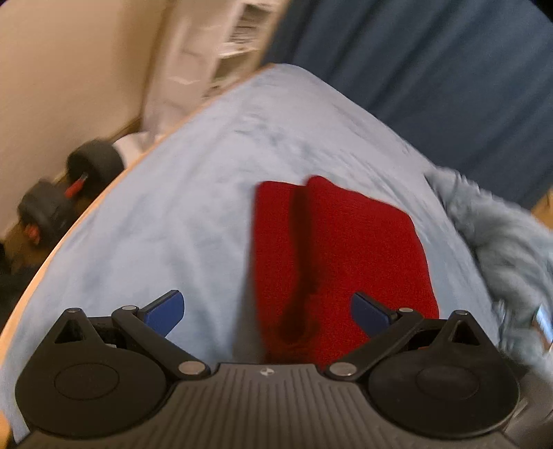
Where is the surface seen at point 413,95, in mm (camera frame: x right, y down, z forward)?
(734, -706, 1018)

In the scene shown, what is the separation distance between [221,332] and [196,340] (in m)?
0.03

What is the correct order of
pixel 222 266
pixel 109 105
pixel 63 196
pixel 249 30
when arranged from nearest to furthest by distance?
1. pixel 222 266
2. pixel 63 196
3. pixel 109 105
4. pixel 249 30

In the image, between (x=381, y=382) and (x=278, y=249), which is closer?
(x=381, y=382)

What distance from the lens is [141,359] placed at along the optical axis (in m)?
0.06

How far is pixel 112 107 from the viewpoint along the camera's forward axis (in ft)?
2.25

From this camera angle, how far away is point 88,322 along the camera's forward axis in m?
0.07

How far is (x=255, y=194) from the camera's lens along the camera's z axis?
1.173 feet

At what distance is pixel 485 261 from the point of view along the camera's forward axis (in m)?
0.67

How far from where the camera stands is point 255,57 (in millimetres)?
1060

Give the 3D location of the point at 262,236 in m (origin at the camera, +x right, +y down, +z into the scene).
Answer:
(-0.008, 0.002, 0.312)

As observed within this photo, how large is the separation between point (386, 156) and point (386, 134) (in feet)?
0.97

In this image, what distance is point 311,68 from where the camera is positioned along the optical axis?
3.456ft

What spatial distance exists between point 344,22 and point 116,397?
52.71 inches

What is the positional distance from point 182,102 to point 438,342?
1043mm

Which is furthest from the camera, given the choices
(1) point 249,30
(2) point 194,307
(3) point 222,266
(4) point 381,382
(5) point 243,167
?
(1) point 249,30

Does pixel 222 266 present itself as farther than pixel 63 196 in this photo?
No

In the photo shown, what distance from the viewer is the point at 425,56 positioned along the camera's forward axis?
85.5cm

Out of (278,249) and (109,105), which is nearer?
(278,249)

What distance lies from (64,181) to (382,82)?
1392 mm

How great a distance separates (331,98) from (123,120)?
84.7cm

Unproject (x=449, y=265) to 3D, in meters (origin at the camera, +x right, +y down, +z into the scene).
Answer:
(0.482, 0.083, 0.562)

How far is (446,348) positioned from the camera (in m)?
0.06
